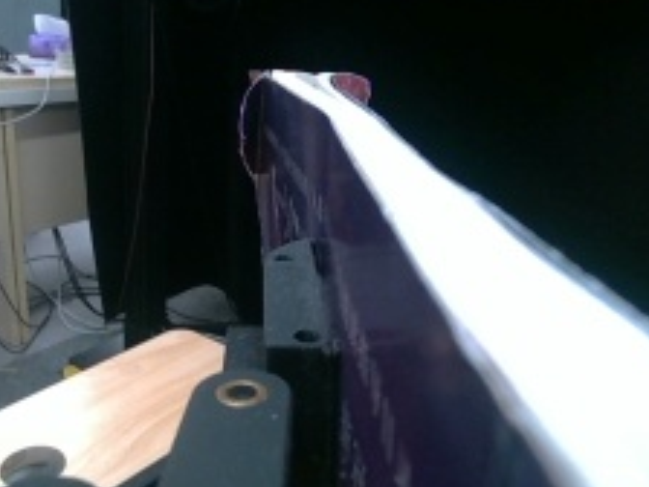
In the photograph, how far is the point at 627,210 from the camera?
3.519 feet

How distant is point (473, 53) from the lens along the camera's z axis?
115.8cm

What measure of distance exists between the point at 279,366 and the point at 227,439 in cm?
2.3

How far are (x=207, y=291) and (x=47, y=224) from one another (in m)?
0.486

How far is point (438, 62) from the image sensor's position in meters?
1.204

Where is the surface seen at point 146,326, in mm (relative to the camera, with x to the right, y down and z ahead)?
(-484, 224, 1668)

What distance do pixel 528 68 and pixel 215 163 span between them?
2.786 feet

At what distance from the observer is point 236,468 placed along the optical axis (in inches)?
2.64

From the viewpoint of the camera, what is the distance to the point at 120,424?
1.766 feet

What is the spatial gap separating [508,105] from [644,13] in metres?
0.245

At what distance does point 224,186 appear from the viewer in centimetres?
170.9

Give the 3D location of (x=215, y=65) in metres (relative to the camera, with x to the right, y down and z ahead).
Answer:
(-0.271, -0.441, 1.550)

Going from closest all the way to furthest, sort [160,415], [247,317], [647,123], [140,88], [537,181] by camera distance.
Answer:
[160,415] → [647,123] → [537,181] → [140,88] → [247,317]

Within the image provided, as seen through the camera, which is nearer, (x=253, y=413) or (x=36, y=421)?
(x=253, y=413)

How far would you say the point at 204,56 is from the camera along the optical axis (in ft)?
5.025

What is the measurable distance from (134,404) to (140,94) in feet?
3.434

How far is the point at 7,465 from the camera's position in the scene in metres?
0.474

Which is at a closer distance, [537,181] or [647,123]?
[647,123]

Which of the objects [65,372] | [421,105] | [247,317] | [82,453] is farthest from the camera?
[247,317]

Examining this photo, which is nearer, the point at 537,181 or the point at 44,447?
the point at 44,447

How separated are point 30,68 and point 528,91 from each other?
4.285 feet

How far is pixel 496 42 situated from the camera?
112.7cm

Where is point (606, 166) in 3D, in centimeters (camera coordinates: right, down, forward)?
(46.1, -12.6, 107.4)
